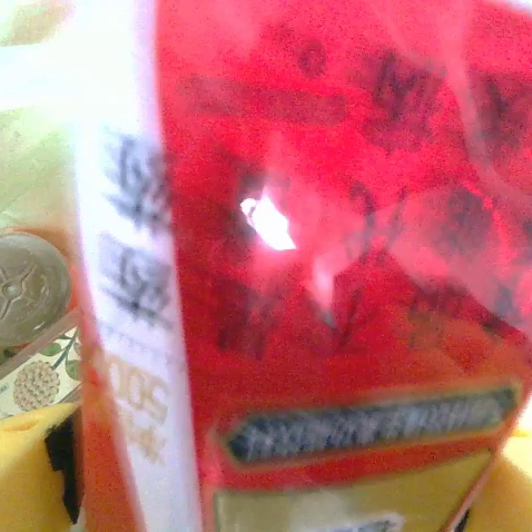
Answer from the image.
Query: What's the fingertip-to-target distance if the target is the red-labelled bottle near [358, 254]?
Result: 54 mm
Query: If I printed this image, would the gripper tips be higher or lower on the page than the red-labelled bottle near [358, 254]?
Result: lower
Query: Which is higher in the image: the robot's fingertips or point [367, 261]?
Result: point [367, 261]
